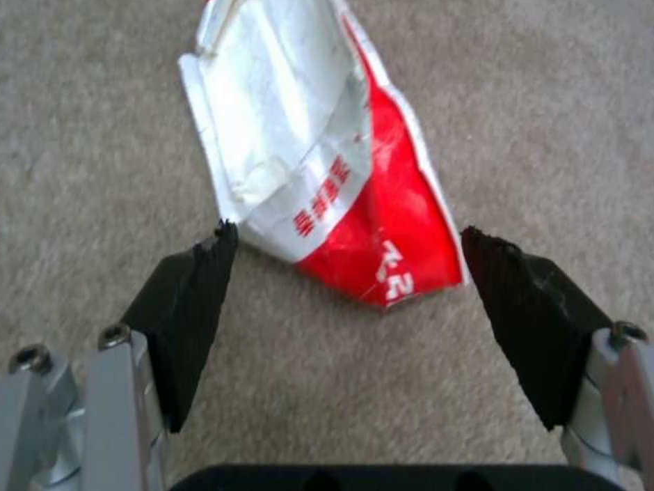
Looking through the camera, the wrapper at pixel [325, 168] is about 0.124 m away.
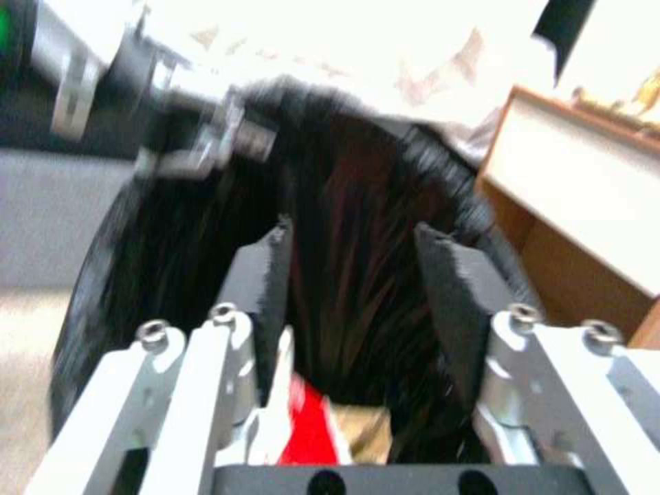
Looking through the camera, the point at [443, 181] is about 0.239 m away.
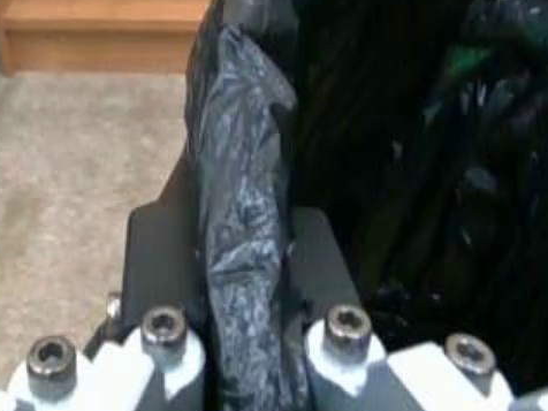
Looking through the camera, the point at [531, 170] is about 0.225 m away.
